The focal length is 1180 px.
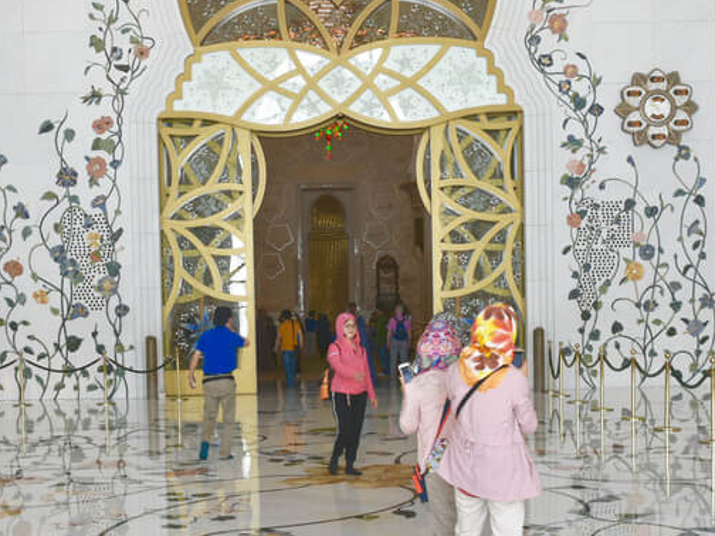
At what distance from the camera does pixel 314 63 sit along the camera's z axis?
10320mm

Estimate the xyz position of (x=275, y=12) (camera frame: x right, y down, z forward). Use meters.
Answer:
(-0.72, -2.27, 10.37)

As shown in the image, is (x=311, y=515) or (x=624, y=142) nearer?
(x=311, y=515)

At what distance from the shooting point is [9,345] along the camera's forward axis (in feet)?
32.8

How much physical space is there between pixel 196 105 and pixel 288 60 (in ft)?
2.95

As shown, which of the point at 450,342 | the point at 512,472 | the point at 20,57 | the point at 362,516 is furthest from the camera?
the point at 20,57

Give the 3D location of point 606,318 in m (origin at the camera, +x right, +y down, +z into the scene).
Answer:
(2.11, 0.42, 10.11)

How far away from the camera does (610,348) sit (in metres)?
10.1

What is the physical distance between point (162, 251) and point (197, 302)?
54 cm

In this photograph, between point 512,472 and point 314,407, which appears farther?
point 314,407

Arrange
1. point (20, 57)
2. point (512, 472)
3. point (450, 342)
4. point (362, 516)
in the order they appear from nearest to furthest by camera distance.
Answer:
point (512, 472) → point (450, 342) → point (362, 516) → point (20, 57)

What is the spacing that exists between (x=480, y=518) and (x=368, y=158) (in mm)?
13249

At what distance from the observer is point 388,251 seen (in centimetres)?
1696

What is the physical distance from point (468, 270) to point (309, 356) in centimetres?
682

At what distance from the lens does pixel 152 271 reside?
398 inches

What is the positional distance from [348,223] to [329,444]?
9489 mm

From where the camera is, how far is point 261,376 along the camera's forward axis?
14168mm

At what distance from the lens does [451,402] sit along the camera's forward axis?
12.8ft

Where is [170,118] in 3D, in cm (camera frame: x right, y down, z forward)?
(-162, -130, 1021)

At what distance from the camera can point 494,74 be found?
10.2 m

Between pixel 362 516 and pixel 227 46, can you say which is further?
pixel 227 46

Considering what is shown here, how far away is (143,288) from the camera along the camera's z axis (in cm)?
1008

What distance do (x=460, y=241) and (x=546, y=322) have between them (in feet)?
3.33
